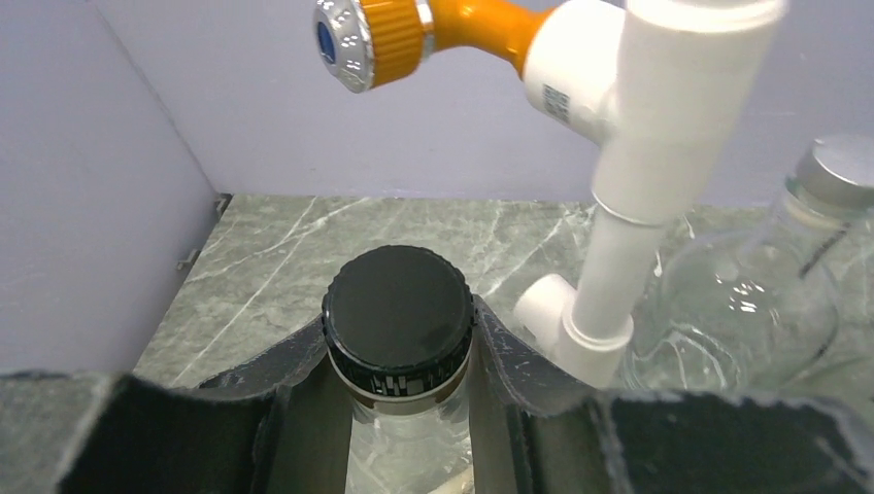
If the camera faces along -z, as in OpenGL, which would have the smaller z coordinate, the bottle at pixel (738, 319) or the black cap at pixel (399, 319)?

The bottle.

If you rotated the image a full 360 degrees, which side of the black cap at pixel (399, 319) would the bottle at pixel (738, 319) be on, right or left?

Right.

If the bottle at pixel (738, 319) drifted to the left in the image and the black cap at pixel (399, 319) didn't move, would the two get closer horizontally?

Yes.

